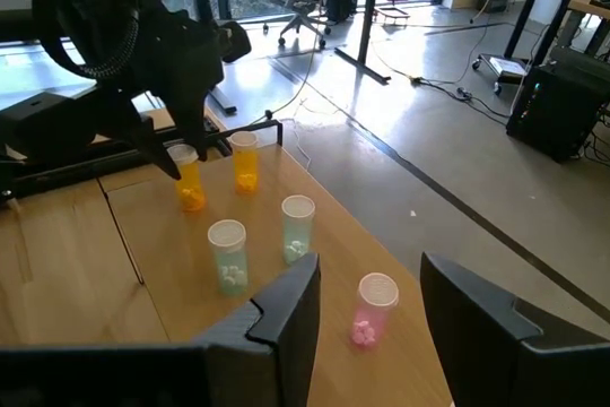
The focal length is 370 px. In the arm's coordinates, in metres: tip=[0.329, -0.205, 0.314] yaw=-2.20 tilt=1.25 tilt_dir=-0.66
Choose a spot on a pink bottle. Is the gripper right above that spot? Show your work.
Pink bottle: pixel (367, 305)
Spot straight below the gripper: below the picture
Error right in the picture ≈ 0.018 m
Error up in the picture ≈ 0.069 m
Picture right, in the arm's axes = (cos(yaw), sin(yaw)) = (cos(-2.20), sin(-2.20)) = (-0.589, -0.808)
Picture up, in the arm's axes = (-sin(yaw), cos(yaw)) = (0.808, -0.589)
Move = error right × picture right + error up × picture up = 0.018 × (-0.589, -0.808) + 0.069 × (0.808, -0.589) = (0.045, -0.055) m
New position = tip + move = (0.329, -0.205) + (0.045, -0.055) = (0.374, -0.260) m
Distance to move = √(0.045² + (-0.055)²) = 0.071 m
Lined up (within 0.02 m)? 0.071 ≥ 0.02, so no
